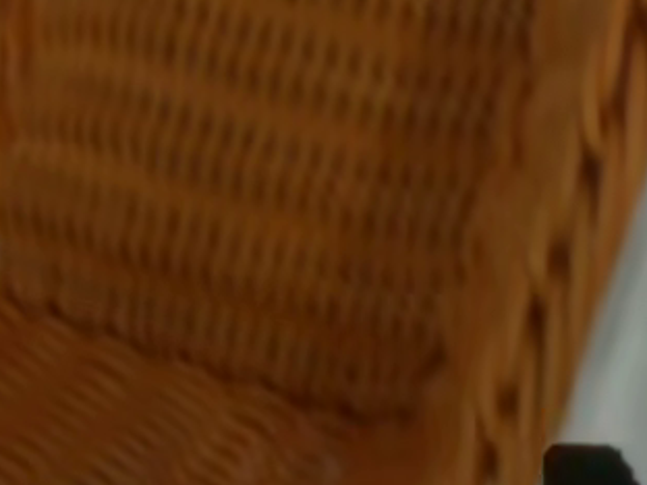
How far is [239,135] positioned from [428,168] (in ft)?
0.144

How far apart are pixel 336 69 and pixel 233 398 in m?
0.079

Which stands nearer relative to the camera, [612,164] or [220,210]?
[612,164]

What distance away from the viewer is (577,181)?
190 mm

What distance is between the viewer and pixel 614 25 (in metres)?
0.188

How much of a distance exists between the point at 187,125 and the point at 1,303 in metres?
0.064

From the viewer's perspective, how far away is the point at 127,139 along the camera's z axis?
297mm

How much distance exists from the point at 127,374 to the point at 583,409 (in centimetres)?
10.4

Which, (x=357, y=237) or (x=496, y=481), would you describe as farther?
(x=357, y=237)

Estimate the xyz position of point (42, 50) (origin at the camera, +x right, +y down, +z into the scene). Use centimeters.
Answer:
(-6.5, -4.5, 30.3)

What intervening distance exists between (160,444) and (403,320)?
2.33 inches

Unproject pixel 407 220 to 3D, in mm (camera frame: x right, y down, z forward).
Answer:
(18, -5, 279)

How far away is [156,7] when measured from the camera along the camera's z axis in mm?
291

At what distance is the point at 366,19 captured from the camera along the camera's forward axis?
0.277 meters

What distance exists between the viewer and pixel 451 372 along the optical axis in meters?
0.279

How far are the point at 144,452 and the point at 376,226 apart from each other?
70 mm

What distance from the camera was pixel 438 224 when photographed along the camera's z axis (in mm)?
277

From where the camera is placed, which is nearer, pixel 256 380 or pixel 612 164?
pixel 612 164

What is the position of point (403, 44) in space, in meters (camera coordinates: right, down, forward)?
(0.017, -0.043, 0.275)

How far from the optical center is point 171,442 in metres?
0.279

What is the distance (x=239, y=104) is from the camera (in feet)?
0.943
